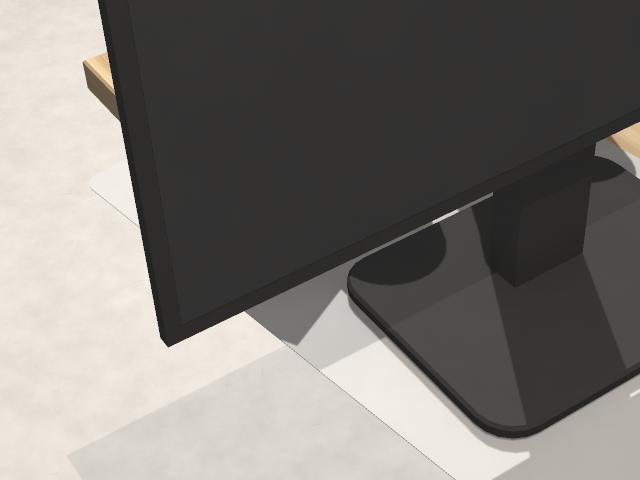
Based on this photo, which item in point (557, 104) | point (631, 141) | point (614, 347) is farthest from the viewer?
point (631, 141)

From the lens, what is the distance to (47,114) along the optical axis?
255.2cm

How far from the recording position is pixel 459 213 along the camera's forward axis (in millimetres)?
823

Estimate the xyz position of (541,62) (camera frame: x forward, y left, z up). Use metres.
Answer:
(0.648, -0.115, 0.092)

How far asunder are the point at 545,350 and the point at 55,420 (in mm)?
1337

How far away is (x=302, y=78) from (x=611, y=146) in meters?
0.39

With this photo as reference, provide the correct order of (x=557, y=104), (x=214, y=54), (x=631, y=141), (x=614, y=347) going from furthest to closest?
(x=631, y=141) > (x=614, y=347) > (x=557, y=104) > (x=214, y=54)

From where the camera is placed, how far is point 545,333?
29.05 inches

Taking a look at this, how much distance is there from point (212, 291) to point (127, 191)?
0.29 m

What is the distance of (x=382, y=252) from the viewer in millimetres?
798

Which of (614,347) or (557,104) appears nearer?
(557,104)

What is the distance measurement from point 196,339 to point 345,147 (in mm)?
1480

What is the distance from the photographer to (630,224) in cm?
80.7

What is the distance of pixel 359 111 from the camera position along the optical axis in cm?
59.3

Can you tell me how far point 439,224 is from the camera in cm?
81.6

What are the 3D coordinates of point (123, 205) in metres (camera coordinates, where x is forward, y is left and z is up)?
(0.862, 0.135, 0.024)

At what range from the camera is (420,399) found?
2.352 ft

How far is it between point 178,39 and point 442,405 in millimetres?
296

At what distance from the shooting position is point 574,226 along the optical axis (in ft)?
2.52

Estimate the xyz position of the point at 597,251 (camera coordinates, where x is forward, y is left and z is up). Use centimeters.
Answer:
(78.9, -17.5, -0.7)

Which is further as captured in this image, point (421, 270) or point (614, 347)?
point (421, 270)

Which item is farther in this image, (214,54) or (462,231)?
(462,231)

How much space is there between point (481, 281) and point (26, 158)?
5.935ft
